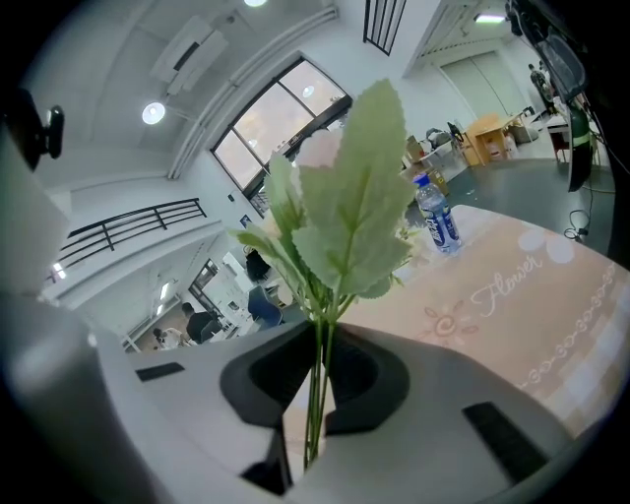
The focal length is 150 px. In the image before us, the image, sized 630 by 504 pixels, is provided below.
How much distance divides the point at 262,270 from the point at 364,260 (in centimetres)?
398.6

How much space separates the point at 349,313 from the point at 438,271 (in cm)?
27.1

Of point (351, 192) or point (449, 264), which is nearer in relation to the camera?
point (351, 192)

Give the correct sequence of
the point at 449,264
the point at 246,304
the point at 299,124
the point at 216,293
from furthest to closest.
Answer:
the point at 216,293, the point at 246,304, the point at 299,124, the point at 449,264

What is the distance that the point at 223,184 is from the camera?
3452 mm

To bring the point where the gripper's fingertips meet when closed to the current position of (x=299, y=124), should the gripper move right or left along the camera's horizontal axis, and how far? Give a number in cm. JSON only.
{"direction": "left", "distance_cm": 40.2}

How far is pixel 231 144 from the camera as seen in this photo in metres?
3.314

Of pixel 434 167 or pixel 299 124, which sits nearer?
pixel 434 167

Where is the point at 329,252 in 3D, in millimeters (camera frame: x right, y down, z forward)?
(7, 3, 85)

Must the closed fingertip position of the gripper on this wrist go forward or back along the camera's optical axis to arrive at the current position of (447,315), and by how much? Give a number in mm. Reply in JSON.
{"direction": "forward", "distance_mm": 108}

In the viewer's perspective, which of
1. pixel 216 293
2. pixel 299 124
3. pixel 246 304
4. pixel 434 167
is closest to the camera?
pixel 434 167

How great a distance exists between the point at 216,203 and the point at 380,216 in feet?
15.631

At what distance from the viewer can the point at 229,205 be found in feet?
11.869

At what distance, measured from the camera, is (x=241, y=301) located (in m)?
4.136

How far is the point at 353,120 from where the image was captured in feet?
0.256

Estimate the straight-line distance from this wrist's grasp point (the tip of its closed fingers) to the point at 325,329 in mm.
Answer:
22

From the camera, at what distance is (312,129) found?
288.1cm

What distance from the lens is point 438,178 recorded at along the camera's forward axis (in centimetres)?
193.4

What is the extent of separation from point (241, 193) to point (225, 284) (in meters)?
2.745

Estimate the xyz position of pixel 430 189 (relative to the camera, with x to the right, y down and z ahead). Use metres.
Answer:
(0.271, -0.137, 0.291)

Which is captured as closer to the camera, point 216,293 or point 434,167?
point 434,167

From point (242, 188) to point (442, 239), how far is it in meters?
4.438

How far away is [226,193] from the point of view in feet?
11.565

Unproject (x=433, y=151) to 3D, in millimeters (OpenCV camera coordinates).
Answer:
(2011, -1652, 1902)

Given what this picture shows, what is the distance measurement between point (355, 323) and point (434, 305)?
20.1cm

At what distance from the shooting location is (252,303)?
159.4 cm

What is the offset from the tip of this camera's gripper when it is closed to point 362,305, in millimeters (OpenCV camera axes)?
(141, 120, 302)
